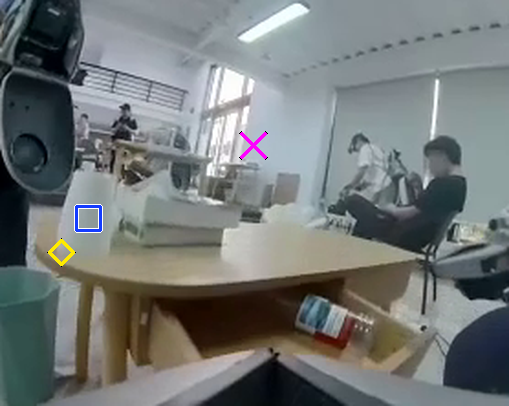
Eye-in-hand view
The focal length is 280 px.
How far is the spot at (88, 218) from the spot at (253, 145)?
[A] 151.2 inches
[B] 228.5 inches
B

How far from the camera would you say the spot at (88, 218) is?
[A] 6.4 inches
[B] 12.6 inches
B

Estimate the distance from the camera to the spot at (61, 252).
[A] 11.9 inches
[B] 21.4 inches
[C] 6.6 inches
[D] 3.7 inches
A

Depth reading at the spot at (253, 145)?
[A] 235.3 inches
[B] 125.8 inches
A

